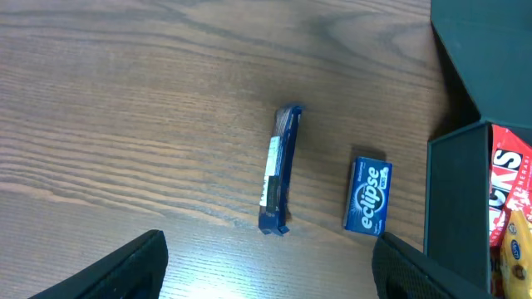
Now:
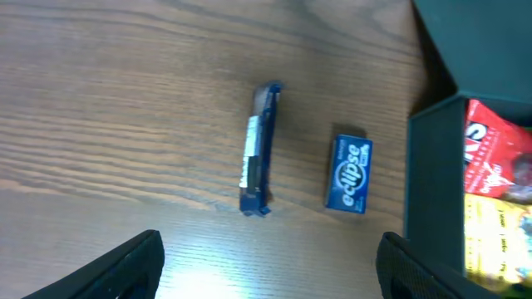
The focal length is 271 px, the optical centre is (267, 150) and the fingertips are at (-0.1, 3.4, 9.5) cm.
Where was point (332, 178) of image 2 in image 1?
[350, 200]
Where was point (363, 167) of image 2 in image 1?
[382, 190]
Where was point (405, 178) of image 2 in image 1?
[425, 202]
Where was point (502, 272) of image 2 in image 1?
out of view
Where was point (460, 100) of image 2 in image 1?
[484, 126]
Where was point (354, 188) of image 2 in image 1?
[373, 210]
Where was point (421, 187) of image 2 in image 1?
[442, 212]
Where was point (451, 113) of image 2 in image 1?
[474, 138]
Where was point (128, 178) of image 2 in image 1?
[152, 191]
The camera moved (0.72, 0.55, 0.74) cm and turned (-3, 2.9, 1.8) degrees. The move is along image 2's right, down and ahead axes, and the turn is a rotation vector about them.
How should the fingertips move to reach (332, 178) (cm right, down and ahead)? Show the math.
In image 1: (350, 200)
Lens distortion: small
Corrected for the turn = (350, 200) rotated by (3, -2.9, -1.8) degrees = (336, 183)
Parallax in y = 183 - 178 = 5 px, too small to triangulate
Depth by eye ~ 27.4 cm
Right of the camera = (x - centre x) * depth / focal length = (332 - 267) * 27.4 / 271 = 6.6 cm
Down from the camera = (y - centre y) * depth / focal length = (178 - 150) * 27.4 / 271 = 2.8 cm
Offset = (right, down, depth) - fingertips = (6.6, 2.8, 27.4) - (-0.1, 3.4, 9.5) = (6.7, -0.6, 17.9) cm
Between the fingers? no
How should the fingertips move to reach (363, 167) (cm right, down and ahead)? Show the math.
In image 1: (382, 190)
Lens distortion: small
Corrected for the turn = (382, 190) rotated by (3, -2.9, -1.8) degrees = (366, 172)
Parallax in y = 172 - 167 = 5 px, too small to triangulate
Depth by eye ~ 27.5 cm
Right of the camera = (x - centre x) * depth / focal length = (363 - 267) * 27.5 / 271 = 9.7 cm
Down from the camera = (y - centre y) * depth / focal length = (167 - 150) * 27.5 / 271 = 1.7 cm
Offset = (right, down, depth) - fingertips = (9.7, 1.7, 27.5) - (-0.1, 3.4, 9.5) = (9.8, -1.7, 18.0) cm
Between the fingers? no
